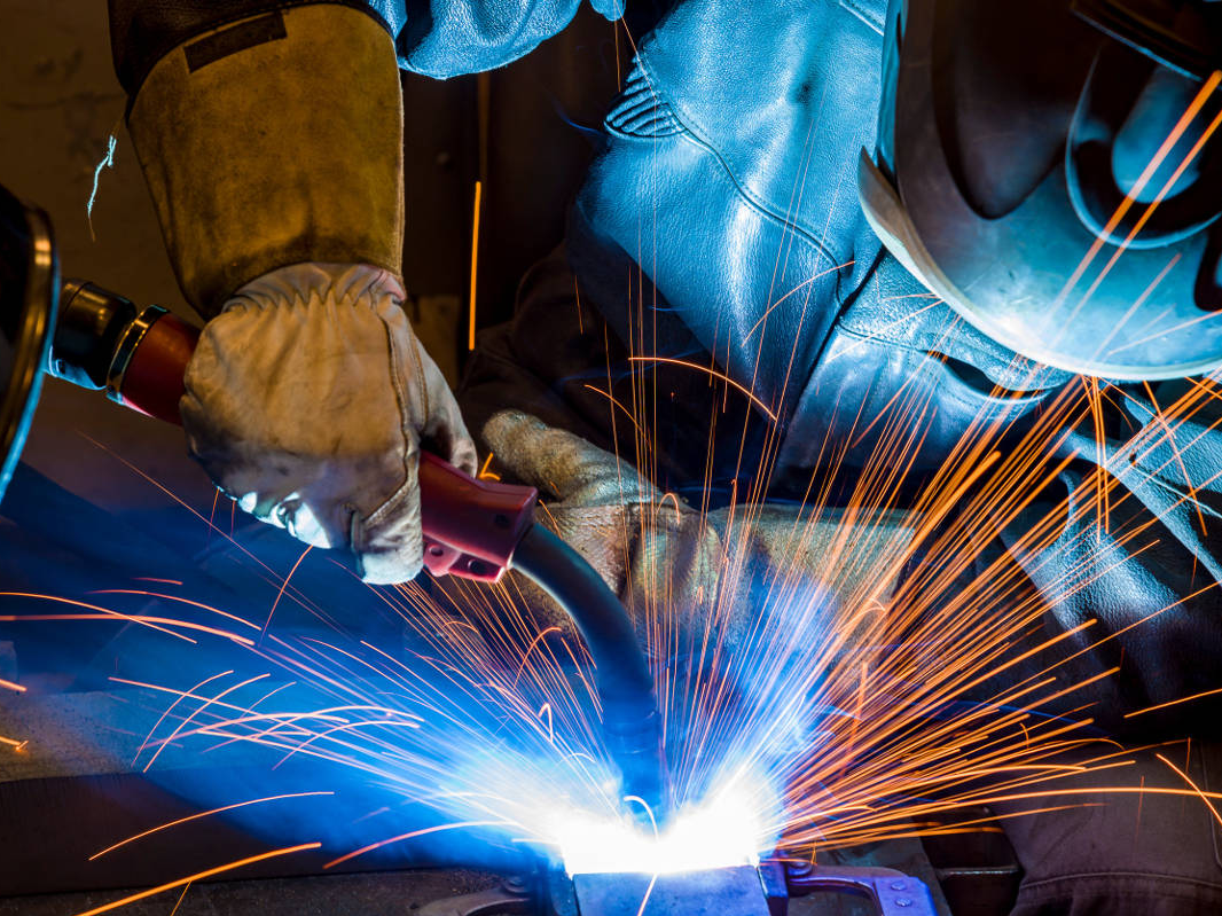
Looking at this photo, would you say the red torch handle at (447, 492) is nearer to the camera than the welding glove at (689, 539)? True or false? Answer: true
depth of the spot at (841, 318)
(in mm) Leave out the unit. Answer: 805
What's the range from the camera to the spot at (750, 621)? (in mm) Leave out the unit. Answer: 798
